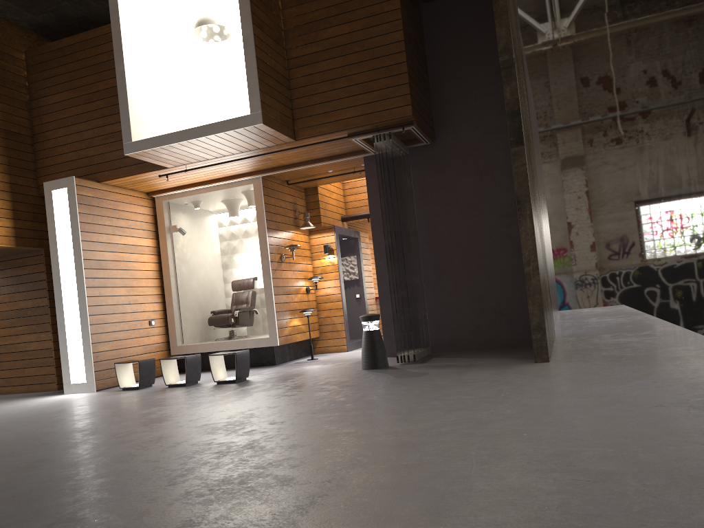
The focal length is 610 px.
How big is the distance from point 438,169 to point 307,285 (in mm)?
3357

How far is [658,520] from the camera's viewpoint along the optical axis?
6.62ft

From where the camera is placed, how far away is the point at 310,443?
3.78 meters

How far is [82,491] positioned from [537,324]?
478 centimetres

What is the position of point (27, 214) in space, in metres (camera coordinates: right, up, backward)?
(-4.94, 1.22, -9.28)

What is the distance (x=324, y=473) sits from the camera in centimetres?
305

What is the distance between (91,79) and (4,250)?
2.91 m

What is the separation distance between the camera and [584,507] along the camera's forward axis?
2.21 meters

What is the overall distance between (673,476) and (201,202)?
9385 mm

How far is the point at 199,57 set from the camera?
9.40 metres

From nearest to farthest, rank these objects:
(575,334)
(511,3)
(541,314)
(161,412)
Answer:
(161,412), (541,314), (511,3), (575,334)

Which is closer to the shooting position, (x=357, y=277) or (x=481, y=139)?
(x=481, y=139)

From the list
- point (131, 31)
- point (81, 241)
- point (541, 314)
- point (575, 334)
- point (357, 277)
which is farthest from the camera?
point (357, 277)

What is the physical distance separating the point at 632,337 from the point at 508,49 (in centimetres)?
412

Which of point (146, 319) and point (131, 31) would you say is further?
point (146, 319)

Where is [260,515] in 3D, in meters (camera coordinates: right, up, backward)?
(-0.38, -0.91, -2.50)

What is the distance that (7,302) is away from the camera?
32.1ft

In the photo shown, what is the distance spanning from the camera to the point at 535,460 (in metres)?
2.86

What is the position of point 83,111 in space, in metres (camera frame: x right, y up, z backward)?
(-4.05, 2.76, -9.19)

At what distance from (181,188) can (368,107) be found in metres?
3.78

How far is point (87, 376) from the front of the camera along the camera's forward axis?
8.64 metres

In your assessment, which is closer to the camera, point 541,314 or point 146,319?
point 541,314

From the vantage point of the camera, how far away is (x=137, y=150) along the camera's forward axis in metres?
7.75
